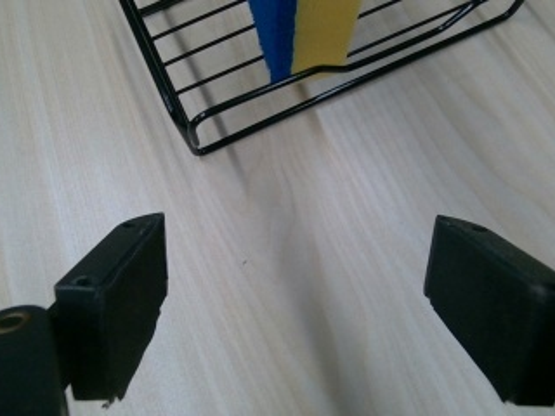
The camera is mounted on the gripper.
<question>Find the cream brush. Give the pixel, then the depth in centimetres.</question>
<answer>No cream brush in this image</answer>
